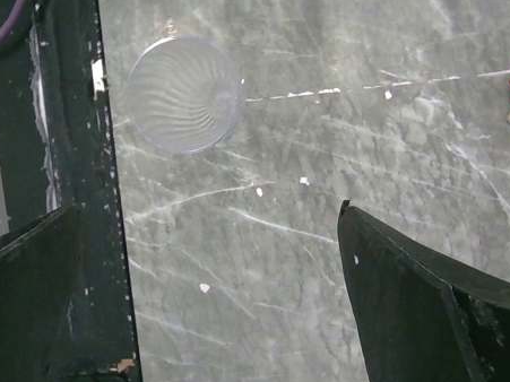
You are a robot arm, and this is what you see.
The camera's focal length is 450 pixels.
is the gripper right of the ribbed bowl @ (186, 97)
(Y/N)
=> Y
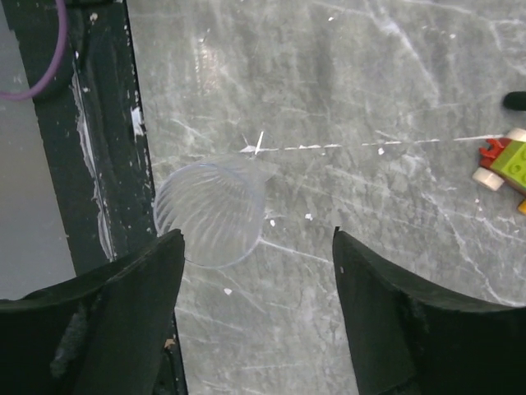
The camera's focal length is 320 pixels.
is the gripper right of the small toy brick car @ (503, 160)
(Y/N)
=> N
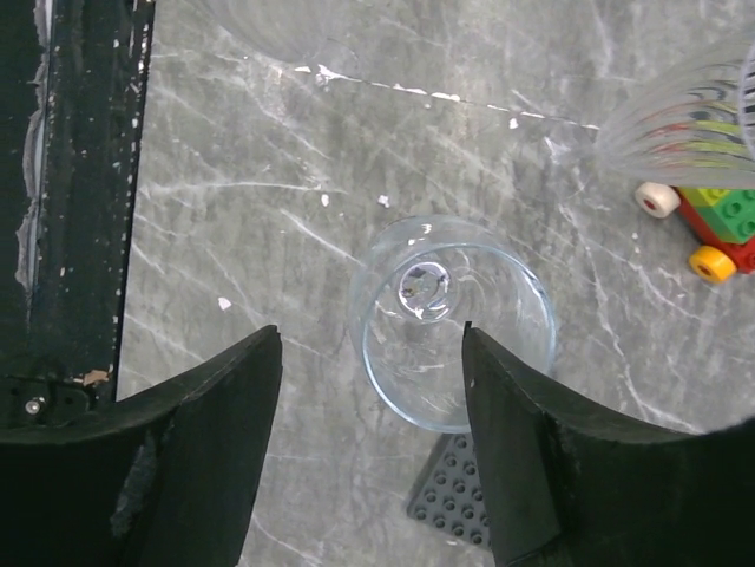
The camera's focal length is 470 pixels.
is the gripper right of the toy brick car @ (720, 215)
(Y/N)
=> N
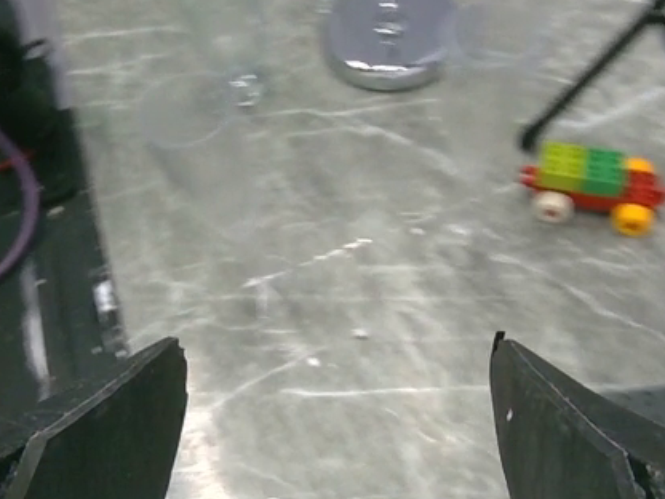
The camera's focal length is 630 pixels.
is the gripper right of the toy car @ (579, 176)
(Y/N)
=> N
